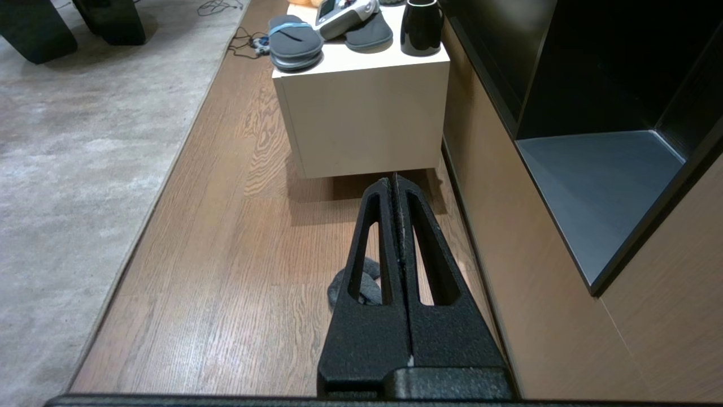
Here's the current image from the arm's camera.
The surface at (75, 219) and the surface at (33, 53) are 51 inches apart.
A straight line from the surface at (511, 284) to the surface at (188, 198) would be 37 inches long.
The estimated depth of the surface at (33, 53) from the camera is 71 inches.
The image puts the surface at (188, 198) at a depth of 44 inches.
From the lens, the surface at (318, 191) is about 43 inches away.
The distance between the lens and the surface at (193, 319) is 33 inches.
The Euclidean distance from the surface at (318, 191) to the surface at (193, 319) measures 19 inches.
From the viewpoint of this photo, the surface at (75, 219) is 42 inches away.
